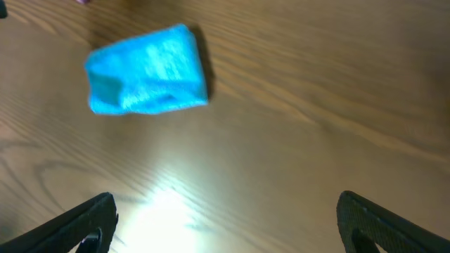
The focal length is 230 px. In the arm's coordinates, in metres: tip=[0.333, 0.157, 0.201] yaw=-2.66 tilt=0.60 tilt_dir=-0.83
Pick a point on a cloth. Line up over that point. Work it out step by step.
Cloth: pixel (144, 71)
Going straight down, the gripper lands at: (251, 175)
Error right in the picture ~ -0.136 m
Error up in the picture ~ 0.135 m
Picture right, in the arm's axes = (cos(yaw), sin(yaw)) = (cos(-2.66), sin(-2.66)) = (-0.886, -0.463)
Picture up, in the arm's axes = (-sin(yaw), cos(yaw)) = (0.463, -0.886)
Move = error right * picture right + error up * picture up = -0.136 * (-0.886, -0.463) + 0.135 * (0.463, -0.886) = (0.183, -0.057) m
Goal = tip + move = (0.333, 0.157) + (0.183, -0.057) = (0.516, 0.100) m
Length of the move = sqrt(0.183**2 + (-0.057)**2) = 0.192 m
Lined up before the move (within 0.02 m)? 0.192 >= 0.02, so no
